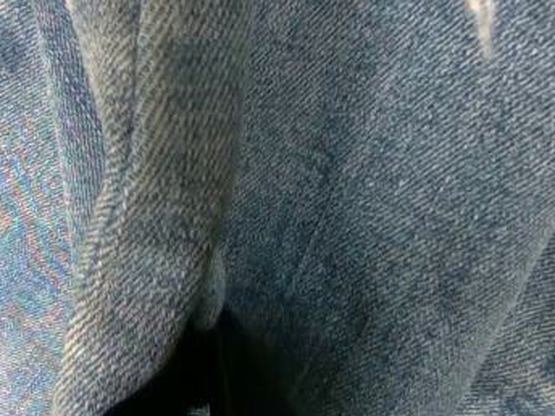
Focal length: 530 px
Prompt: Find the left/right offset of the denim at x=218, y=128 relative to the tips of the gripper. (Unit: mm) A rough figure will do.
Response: Right: 3 millimeters

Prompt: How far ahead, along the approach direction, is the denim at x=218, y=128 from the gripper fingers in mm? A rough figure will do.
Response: 9 millimeters

